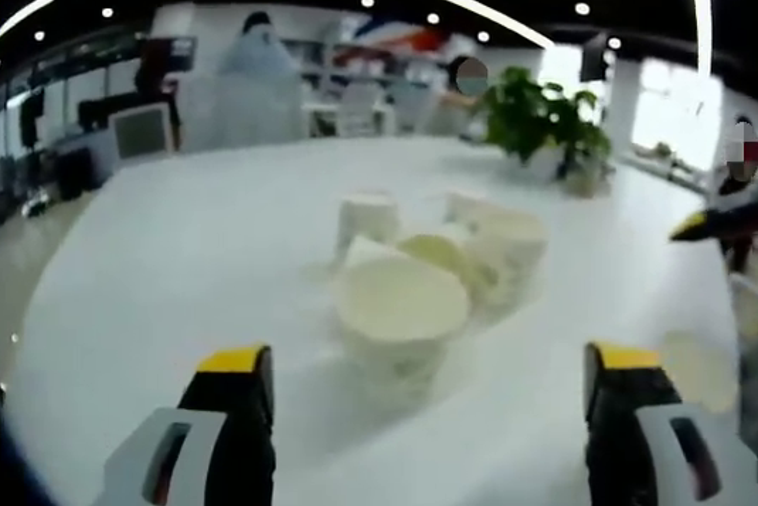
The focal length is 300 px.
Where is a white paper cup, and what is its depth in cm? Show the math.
Location: (369, 214)
Opposite edges: (339, 228), (398, 228)
Size in the image = 398 - 339 = 59 px
True size ≈ 5.5 cm
Distance from the camera = focal length * true size / size in the image = 300 * 5.5 / 59 = 28.0 cm
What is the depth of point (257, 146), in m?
0.847
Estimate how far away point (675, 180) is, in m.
2.134
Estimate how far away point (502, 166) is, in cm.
90.5
